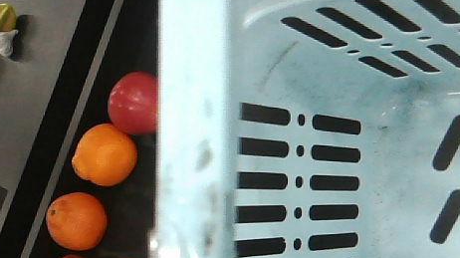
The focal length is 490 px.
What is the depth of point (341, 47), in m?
0.232
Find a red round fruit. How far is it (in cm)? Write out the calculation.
Location: (132, 108)
Edge pixels: (132, 72), (132, 133)
Size in the image = 133 - 72 = 61 px
Real size ≈ 8.8 cm
Distance = focal length × real size / size in the image = 490 × 8.8 / 61 = 70.7 cm
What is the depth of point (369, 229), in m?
0.305
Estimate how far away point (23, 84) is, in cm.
105.1
